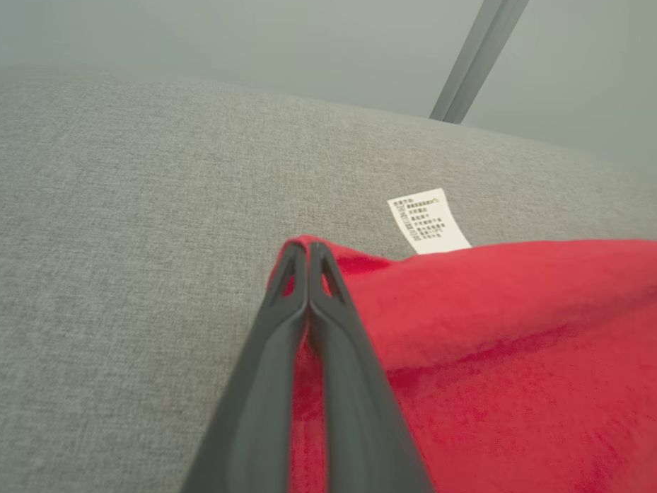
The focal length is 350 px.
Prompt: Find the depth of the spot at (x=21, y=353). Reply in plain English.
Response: 12.1 cm.

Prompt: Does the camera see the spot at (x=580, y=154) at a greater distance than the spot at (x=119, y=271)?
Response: Yes.

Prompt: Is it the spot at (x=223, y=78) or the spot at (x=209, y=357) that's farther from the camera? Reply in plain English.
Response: My answer is the spot at (x=223, y=78).

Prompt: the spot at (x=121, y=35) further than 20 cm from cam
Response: Yes.

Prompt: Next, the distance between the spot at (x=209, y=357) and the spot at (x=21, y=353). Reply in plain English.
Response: I'd say 7.2 cm.

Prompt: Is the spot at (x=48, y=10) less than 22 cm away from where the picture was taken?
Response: No.

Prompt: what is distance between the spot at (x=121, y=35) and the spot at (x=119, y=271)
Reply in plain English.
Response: The distance is about 55.9 cm.

